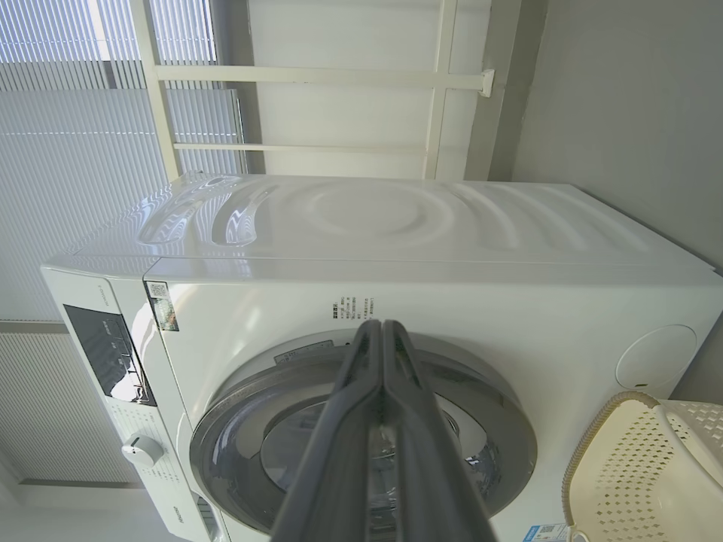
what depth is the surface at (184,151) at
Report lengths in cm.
115.5
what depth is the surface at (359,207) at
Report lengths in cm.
57.1
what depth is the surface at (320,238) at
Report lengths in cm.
47.6
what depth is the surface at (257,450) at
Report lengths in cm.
50.1
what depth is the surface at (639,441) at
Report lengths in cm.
47.6
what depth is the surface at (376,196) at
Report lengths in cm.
62.1
